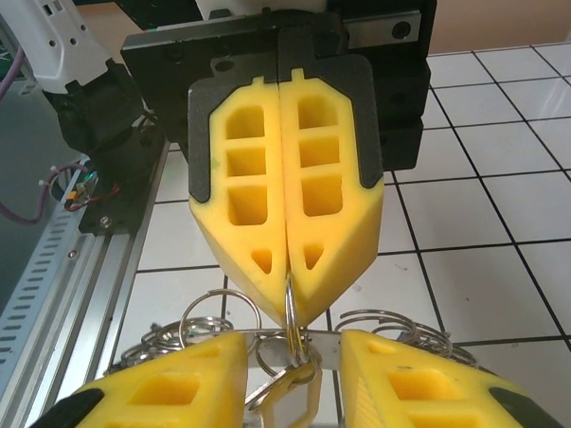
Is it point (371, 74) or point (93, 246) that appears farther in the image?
point (93, 246)

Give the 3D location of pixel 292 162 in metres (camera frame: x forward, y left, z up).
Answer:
(0.096, -0.002, 0.013)

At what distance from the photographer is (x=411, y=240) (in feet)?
1.303

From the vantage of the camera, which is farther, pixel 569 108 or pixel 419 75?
pixel 569 108

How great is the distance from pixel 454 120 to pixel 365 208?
50.1cm

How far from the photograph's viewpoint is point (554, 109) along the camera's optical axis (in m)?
0.522

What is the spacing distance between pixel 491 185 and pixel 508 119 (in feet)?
0.461

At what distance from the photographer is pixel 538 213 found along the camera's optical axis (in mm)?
406

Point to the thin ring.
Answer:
(293, 329)

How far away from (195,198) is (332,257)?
1.49 inches

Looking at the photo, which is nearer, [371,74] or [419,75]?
[371,74]

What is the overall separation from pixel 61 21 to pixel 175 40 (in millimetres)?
303

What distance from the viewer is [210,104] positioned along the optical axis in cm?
10.4

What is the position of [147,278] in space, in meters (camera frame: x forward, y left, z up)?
(0.391, 0.145, -0.068)

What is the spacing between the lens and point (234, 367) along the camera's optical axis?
0.075 metres

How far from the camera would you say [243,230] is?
9.2cm

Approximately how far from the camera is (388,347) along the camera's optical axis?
0.079 metres

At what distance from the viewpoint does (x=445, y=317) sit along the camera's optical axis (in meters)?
0.338
